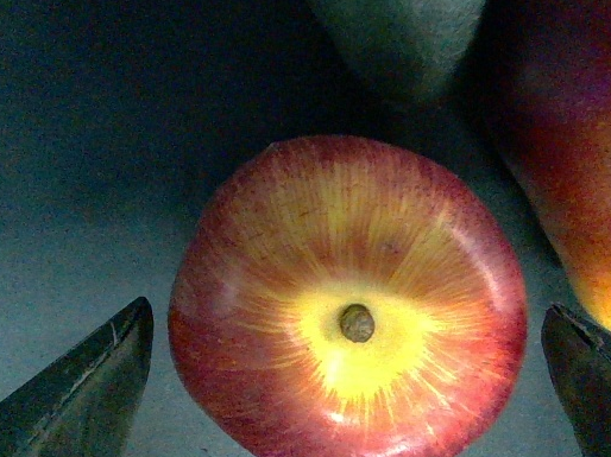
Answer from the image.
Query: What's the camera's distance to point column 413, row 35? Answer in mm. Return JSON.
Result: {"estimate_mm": 107}
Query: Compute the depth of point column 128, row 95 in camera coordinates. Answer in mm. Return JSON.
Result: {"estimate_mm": 135}
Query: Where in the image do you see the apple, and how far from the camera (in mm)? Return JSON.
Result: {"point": [348, 313], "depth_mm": 88}
